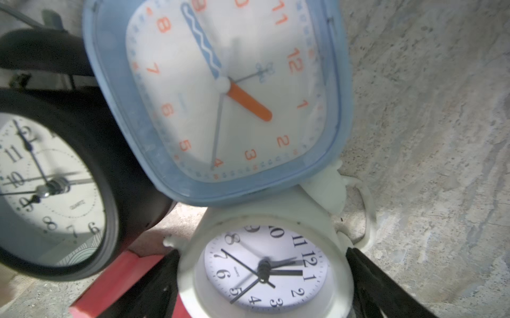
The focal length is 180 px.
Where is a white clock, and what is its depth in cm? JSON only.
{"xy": [264, 264], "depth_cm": 8.6}
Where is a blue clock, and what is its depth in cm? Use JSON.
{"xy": [224, 80], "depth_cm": 7.9}
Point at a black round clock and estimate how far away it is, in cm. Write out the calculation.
Location: (80, 199)
Edges: (87, 90), (87, 276)
Apparent span = 276 - 90 = 186 px
Real span ≈ 7.7 cm
Depth = focal length · real span / apparent span = 180 · 7.7 / 186 = 7.5 cm
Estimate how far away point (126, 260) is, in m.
0.12
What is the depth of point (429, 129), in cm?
10.5
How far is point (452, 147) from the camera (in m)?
0.11
